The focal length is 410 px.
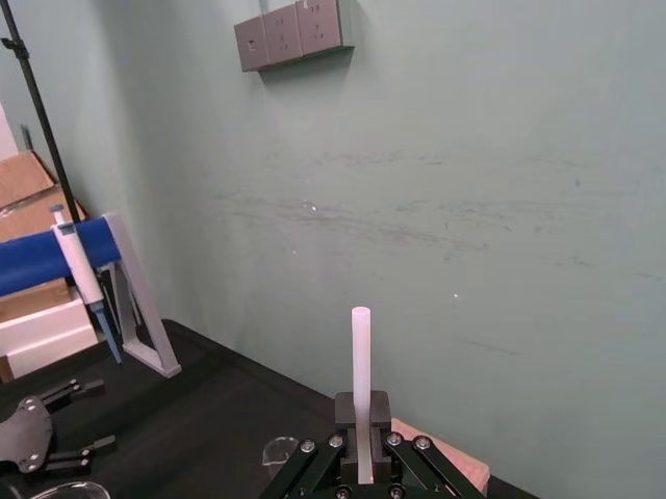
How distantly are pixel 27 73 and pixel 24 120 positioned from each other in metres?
1.308

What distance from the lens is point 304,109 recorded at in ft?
2.604

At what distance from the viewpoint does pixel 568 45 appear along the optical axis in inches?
19.50

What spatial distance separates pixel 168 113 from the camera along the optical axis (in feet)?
3.645

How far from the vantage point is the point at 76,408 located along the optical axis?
0.625 meters

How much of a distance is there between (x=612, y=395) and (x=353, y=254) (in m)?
0.491

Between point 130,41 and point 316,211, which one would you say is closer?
point 316,211

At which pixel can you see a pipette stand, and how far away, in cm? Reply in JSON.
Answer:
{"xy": [125, 300], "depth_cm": 72.8}

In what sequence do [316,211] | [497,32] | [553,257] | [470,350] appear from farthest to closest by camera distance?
[316,211]
[470,350]
[553,257]
[497,32]

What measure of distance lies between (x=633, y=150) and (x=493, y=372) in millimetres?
412

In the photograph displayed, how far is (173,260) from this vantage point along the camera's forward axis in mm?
1393

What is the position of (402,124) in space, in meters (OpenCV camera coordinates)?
(0.107, -0.217, 0.672)

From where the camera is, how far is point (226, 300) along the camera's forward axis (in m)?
1.250

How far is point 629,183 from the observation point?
502mm

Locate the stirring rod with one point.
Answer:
[361,353]

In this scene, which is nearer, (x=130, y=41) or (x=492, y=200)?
(x=492, y=200)

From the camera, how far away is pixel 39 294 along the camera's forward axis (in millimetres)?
1542

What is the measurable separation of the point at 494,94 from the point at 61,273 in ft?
2.167

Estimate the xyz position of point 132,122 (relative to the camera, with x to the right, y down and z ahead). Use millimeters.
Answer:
(-630, -413, 1253)
